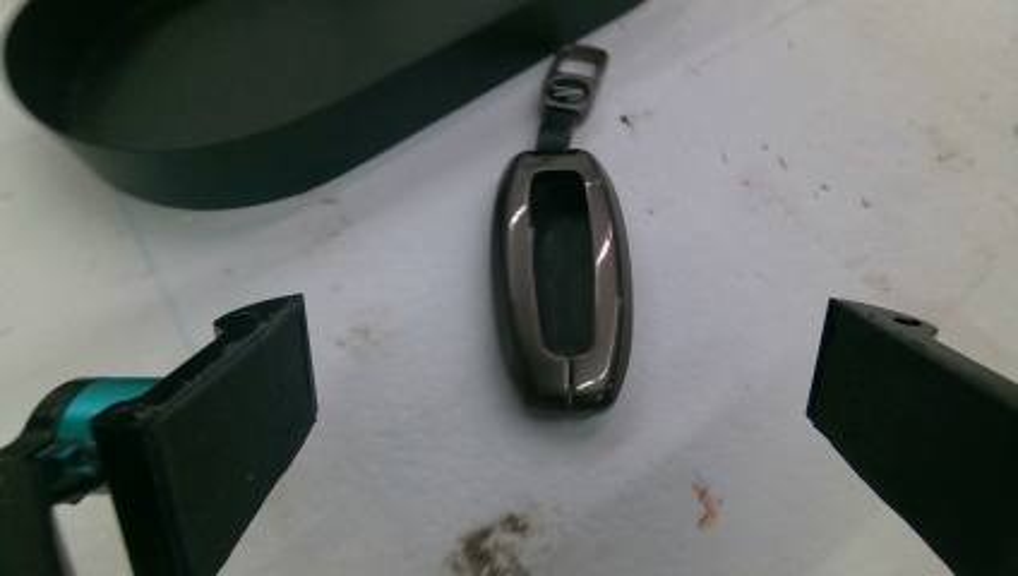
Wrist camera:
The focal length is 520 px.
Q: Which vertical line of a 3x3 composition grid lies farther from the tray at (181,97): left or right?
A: right
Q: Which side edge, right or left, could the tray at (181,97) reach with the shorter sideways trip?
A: left
